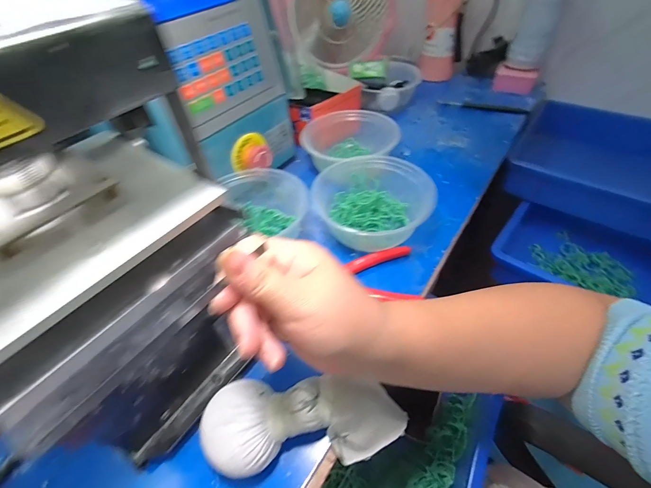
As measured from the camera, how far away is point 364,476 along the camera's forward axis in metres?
0.34

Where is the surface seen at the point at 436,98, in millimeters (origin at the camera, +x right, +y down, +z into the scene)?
(216, -282, 607)

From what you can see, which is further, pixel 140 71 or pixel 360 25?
pixel 360 25

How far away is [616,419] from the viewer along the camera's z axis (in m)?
0.21

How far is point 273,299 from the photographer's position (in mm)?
170

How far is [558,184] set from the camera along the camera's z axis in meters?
0.54

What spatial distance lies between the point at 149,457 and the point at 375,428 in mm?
172

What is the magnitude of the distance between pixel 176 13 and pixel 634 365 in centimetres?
46.6

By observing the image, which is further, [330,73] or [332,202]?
[330,73]

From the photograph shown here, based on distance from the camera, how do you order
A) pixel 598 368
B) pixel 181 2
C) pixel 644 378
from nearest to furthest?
1. pixel 644 378
2. pixel 598 368
3. pixel 181 2

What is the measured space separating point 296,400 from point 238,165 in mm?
293

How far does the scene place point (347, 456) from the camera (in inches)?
9.37

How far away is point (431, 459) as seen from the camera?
0.35 m

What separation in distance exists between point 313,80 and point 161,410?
516 millimetres

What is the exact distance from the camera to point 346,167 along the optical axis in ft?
1.30

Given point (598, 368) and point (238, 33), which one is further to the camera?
point (238, 33)

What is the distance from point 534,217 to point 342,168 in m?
0.47

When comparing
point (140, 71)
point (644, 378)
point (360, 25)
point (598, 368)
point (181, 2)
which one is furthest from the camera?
point (360, 25)

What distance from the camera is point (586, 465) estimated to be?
1.138 feet

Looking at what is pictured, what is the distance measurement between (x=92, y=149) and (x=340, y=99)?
0.37m

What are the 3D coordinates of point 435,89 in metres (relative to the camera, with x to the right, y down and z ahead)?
(0.221, -0.309, 0.627)

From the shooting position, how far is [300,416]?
22.4 cm

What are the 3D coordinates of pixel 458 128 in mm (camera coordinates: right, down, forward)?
(230, -200, 539)
